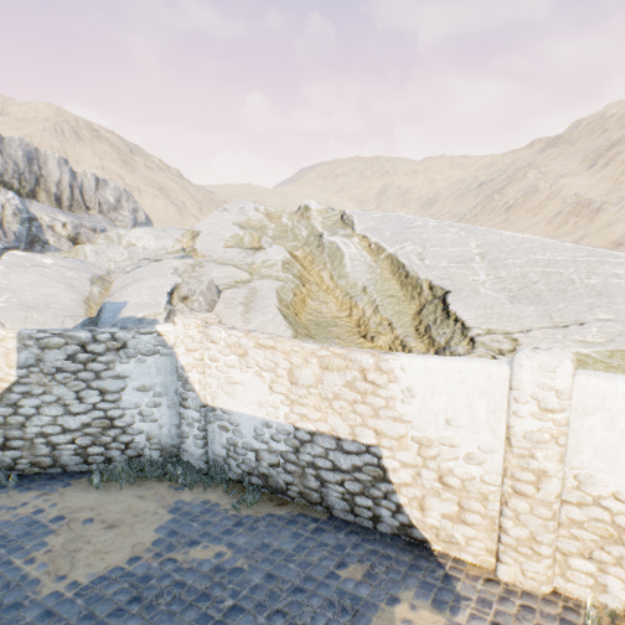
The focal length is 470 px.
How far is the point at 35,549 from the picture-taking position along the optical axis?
7291mm

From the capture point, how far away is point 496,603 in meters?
5.91

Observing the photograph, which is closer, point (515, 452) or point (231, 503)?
point (515, 452)

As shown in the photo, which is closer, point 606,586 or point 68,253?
point 606,586

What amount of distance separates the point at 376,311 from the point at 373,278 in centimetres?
138

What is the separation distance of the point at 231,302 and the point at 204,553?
688cm

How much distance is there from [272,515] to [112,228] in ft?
84.0

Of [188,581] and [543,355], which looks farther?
[188,581]

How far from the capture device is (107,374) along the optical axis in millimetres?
9585

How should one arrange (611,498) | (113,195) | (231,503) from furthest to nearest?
1. (113,195)
2. (231,503)
3. (611,498)

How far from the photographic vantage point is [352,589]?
6.25 metres

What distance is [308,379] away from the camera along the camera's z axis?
7.96 m

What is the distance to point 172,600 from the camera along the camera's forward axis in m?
6.14

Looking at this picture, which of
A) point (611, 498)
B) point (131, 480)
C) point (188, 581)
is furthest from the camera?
point (131, 480)

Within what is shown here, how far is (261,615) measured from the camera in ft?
19.2

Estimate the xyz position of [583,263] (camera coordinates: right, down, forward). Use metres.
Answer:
(6.16, -1.10, 10.43)

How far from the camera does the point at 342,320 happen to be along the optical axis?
40.7ft

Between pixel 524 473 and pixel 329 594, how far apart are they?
3.08 metres

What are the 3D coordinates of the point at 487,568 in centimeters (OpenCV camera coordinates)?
(256, 374, 657)

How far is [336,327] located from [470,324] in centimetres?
383

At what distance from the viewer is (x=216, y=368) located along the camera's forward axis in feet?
30.0

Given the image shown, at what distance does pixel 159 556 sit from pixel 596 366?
7.75 metres

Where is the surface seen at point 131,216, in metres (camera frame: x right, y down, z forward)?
(-13.44, -7.07, 36.06)
